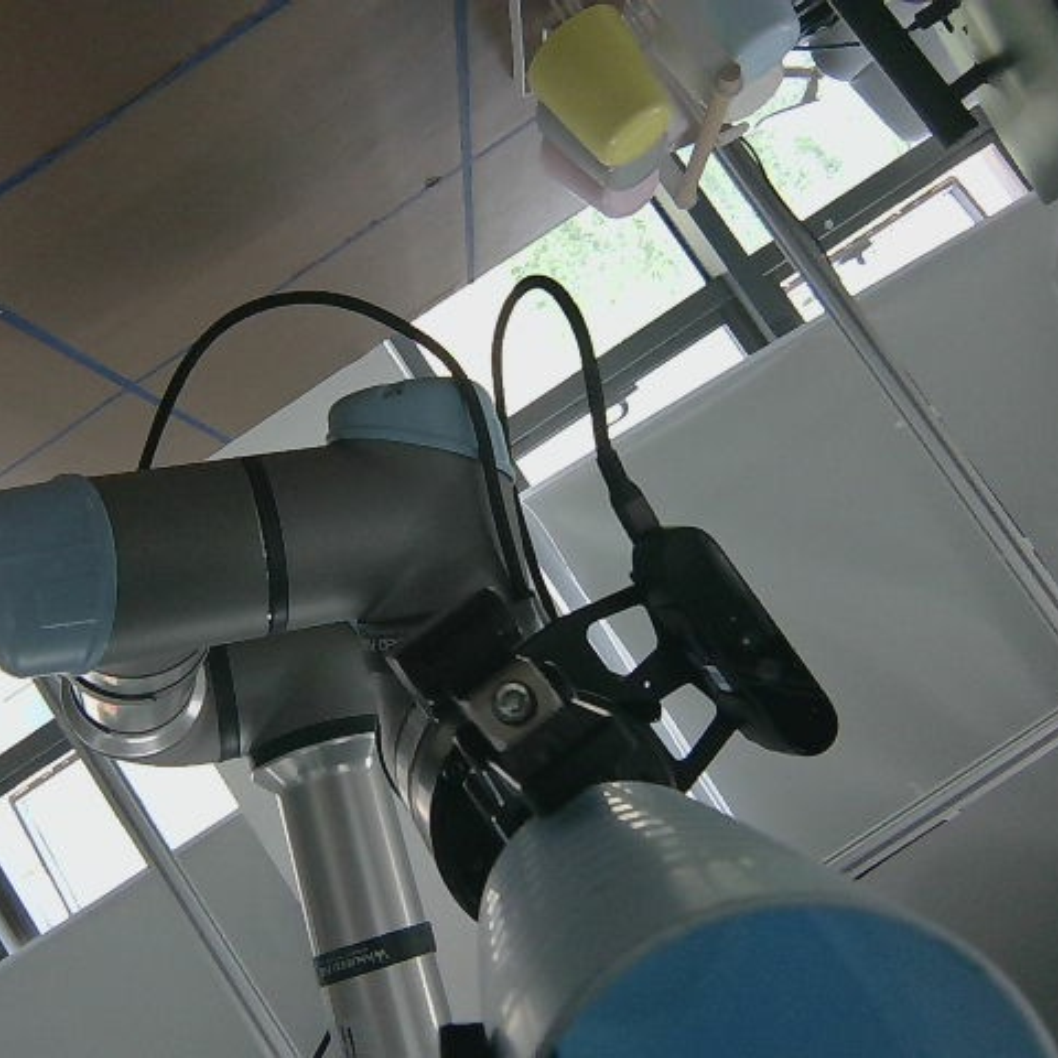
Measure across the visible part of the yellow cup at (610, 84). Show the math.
Actual span ≈ 6.6 cm
Endpoints: (557, 116), (646, 63)
Span in the image = √((646 − 557)² + (116 − 63)²) = 104 px
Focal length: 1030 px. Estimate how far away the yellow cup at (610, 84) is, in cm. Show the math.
Depth = focal length × actual span / span in the image = 1030 × 6.6 / 104 = 65.4 cm
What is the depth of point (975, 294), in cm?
270.2
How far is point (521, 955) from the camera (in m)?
0.14
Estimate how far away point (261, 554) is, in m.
0.42
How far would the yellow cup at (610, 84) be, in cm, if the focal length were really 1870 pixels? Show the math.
Depth = focal length × actual span / span in the image = 1870 × 6.6 / 104 = 118.7 cm
